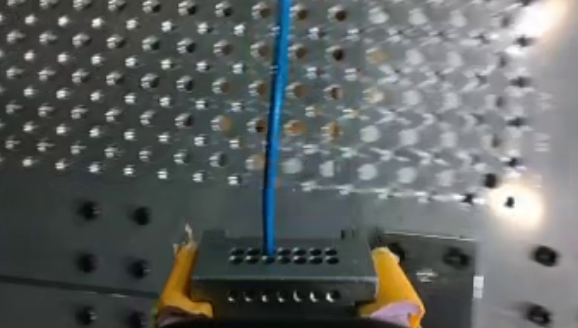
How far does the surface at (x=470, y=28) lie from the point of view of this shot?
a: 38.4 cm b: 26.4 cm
b: 26.4 cm
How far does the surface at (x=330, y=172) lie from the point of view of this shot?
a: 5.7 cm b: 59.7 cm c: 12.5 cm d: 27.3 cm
d: 27.3 cm
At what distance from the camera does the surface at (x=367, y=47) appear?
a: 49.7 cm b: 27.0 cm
b: 27.0 cm
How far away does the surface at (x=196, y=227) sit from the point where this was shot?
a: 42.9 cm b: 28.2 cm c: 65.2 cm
b: 28.2 cm
